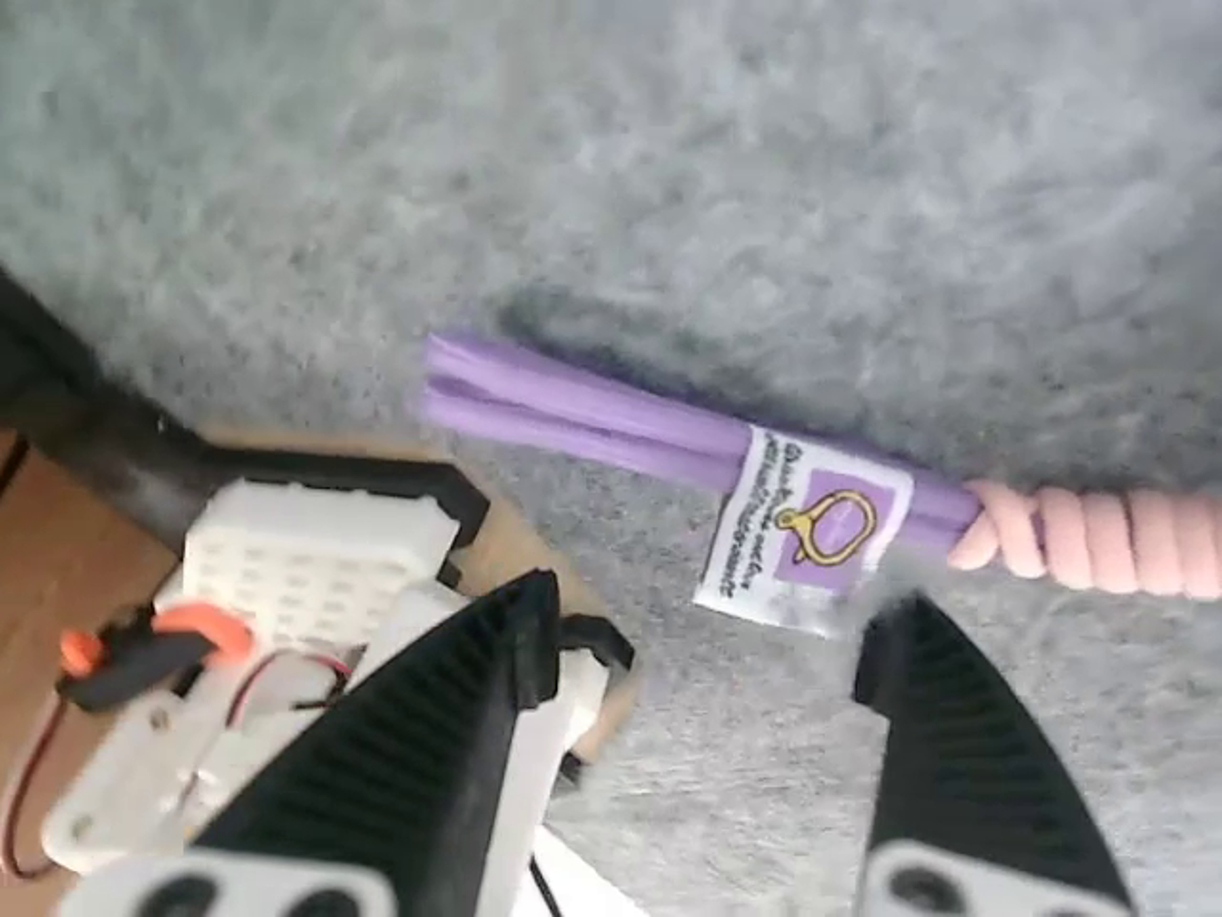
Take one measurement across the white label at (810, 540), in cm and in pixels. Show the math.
True size ~ 2.7 cm
Endpoints: (722, 512), (876, 561)
Size in pixels = sqrt((876 - 722)**2 + (561 - 512)**2) = 162 px
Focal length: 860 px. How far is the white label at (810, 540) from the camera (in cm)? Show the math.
Distance from the camera = focal length * true size / size in pixels = 860 * 2.7 / 162 = 14.3 cm
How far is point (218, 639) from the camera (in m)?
0.203
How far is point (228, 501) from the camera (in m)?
0.190
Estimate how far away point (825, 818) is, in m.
0.233
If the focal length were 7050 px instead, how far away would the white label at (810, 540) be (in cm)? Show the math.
Distance from the camera = focal length * true size / size in pixels = 7050 * 2.7 / 162 = 117.5 cm
